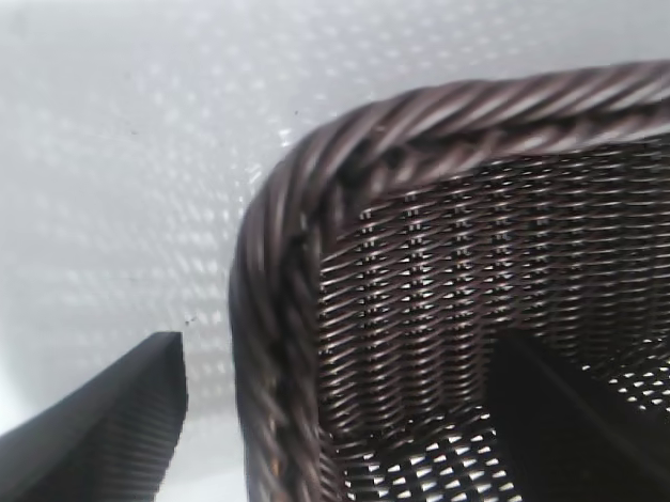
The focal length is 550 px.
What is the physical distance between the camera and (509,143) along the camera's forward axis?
4.17 inches

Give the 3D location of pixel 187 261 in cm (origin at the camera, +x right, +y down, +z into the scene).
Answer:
(-5.6, 0.4, 21.0)

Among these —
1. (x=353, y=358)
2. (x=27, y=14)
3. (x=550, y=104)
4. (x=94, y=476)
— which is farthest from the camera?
(x=353, y=358)

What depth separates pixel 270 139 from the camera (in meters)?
0.204

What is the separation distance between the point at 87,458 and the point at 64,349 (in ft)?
0.479

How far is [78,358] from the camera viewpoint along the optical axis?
0.209 m

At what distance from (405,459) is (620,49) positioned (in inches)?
8.13

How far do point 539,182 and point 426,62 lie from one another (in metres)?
0.076

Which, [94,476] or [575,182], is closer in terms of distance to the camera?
[94,476]

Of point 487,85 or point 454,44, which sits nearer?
point 487,85

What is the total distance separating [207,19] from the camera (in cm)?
18.4

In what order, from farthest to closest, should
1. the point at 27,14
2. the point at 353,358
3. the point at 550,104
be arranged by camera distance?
the point at 353,358 → the point at 27,14 → the point at 550,104

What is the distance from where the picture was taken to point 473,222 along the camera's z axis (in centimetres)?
23.8

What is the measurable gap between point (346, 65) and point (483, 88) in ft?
0.356

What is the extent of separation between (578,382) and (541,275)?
16.9 cm

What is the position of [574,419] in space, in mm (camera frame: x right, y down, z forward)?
(38, 26, 87)

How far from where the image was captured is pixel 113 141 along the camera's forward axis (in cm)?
18.6

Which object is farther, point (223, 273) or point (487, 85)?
point (223, 273)

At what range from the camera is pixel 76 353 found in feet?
0.681

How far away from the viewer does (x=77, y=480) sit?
0.239 ft

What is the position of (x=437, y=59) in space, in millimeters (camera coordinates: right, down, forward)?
(40, -75, 215)

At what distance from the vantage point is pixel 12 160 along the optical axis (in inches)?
7.05

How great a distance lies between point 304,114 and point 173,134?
0.047 meters
